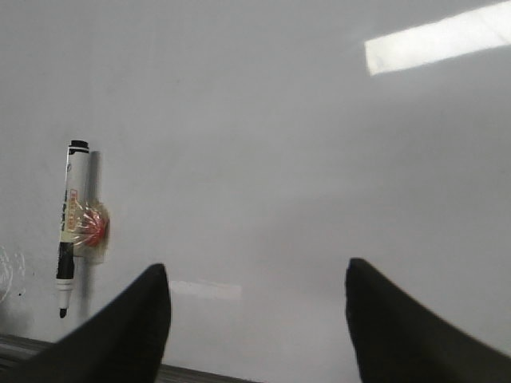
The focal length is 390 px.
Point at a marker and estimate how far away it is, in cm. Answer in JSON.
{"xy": [77, 169], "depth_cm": 32.7}
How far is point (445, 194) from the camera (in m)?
0.220
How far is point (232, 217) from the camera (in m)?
0.277
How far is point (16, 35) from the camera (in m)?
0.400
